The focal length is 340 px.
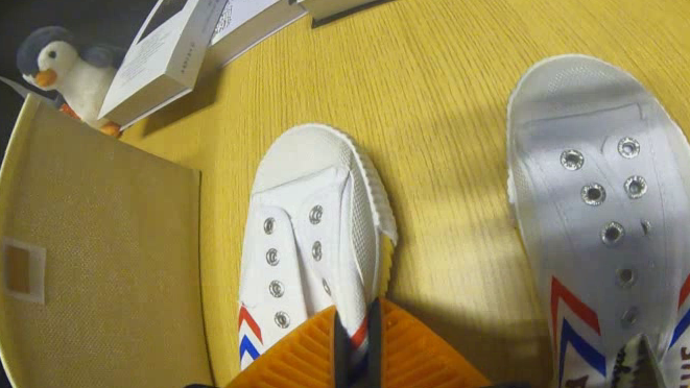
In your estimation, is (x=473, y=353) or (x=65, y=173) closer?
(x=473, y=353)

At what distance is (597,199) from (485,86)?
11.0cm

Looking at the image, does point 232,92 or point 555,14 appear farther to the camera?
point 232,92

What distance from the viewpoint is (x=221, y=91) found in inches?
12.43

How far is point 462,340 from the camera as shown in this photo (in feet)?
0.496

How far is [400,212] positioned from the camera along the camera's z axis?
187 millimetres

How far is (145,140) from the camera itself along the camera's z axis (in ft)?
1.245

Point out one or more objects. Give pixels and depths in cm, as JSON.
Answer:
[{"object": "table", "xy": [473, 56], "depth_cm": 18.7}]

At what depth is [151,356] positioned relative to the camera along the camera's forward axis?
18.2cm

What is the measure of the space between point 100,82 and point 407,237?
466mm

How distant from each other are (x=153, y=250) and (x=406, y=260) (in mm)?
180

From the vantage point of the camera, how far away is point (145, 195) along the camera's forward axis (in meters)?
0.230

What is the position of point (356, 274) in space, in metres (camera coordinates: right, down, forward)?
(0.004, 0.036, 0.129)

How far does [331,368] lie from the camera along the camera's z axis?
0.096 metres

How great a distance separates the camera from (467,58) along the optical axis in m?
0.189

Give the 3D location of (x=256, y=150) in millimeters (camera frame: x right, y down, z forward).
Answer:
(-70, -38, 261)

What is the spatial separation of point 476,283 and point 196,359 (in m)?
0.210

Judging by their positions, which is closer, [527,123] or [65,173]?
[527,123]
